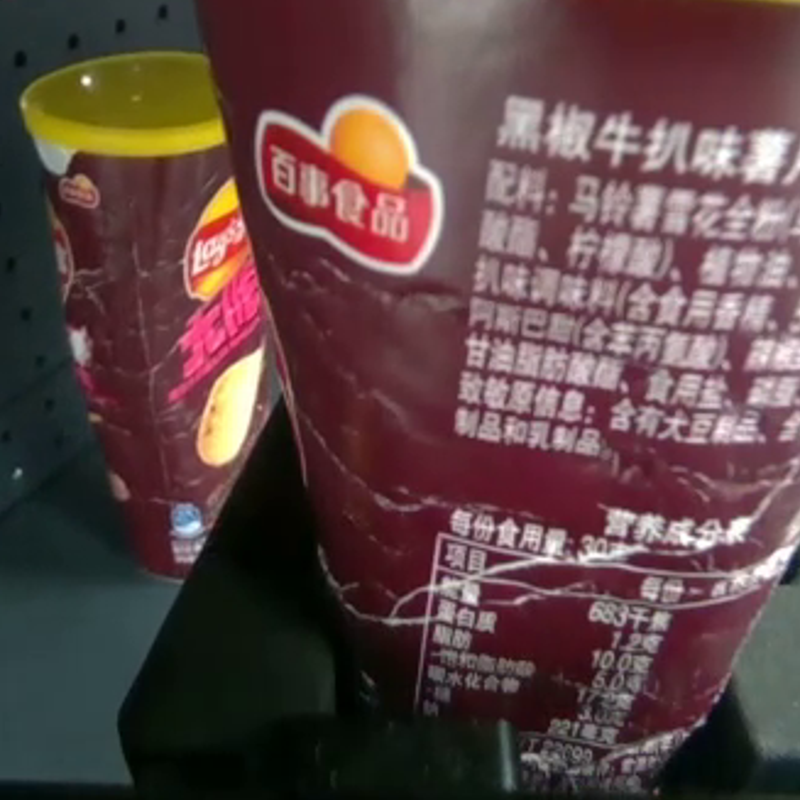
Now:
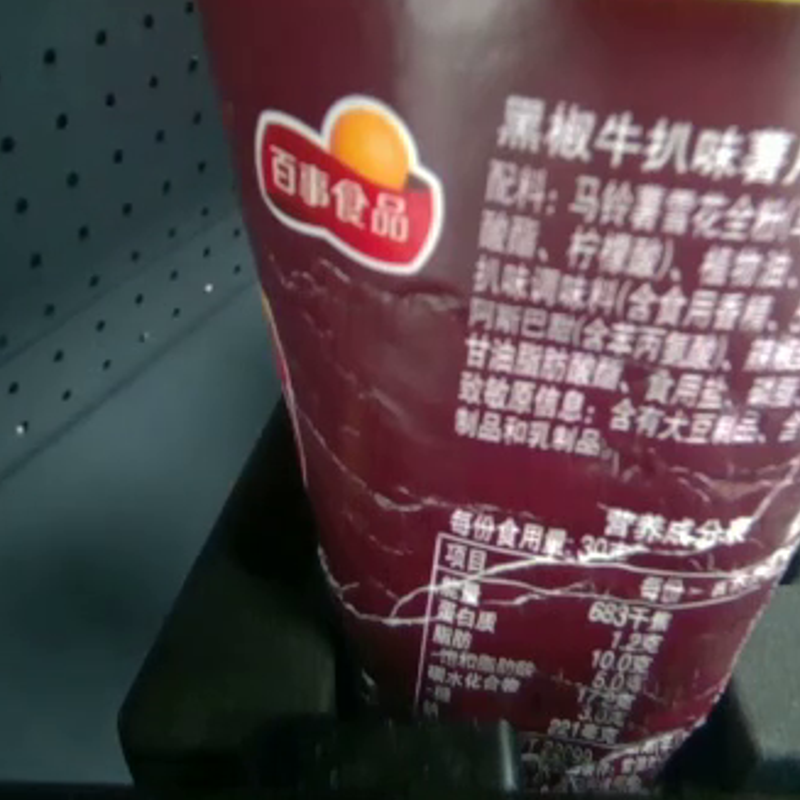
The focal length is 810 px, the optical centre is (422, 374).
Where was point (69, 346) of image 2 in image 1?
[58, 396]
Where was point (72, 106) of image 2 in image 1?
hidden
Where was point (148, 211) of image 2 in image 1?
hidden
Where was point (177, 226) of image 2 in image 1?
hidden
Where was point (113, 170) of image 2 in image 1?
hidden
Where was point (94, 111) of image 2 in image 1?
hidden
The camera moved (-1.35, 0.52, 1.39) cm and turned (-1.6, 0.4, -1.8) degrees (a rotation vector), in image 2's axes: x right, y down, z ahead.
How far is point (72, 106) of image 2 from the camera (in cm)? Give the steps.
Same point in image 1: hidden, so can't triangulate
Estimated depth ≈ 30.9 cm
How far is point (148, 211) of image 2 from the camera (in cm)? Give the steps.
Same point in image 1: hidden, so can't triangulate
Estimated depth ≈ 37.6 cm
